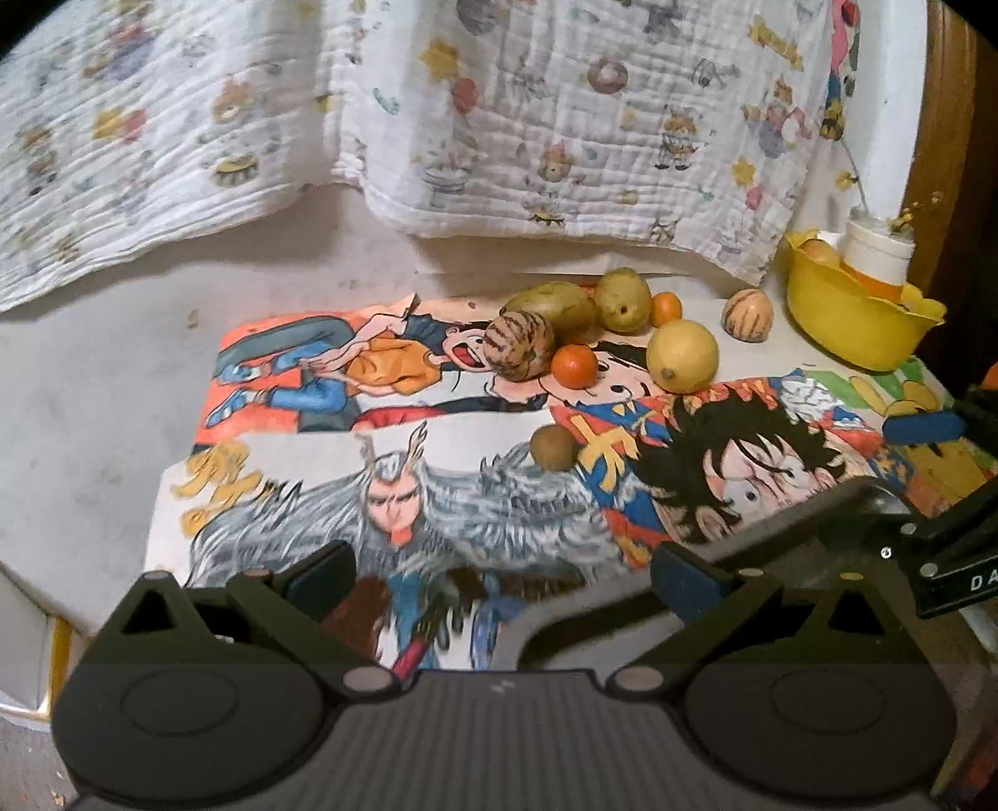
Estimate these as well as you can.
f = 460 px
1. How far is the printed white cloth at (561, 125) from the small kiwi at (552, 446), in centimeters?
Around 24.8 centimeters, point to point.
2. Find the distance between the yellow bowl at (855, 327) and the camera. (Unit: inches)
It's 14.1 inches away.
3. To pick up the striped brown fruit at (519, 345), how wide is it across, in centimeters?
5.1 centimeters
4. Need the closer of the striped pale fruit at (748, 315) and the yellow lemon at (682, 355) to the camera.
Should be the yellow lemon.
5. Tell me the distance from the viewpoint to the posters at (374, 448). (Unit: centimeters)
26.5 centimeters or so.
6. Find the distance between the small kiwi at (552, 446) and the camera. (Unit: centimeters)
Close to 26.1 centimeters.
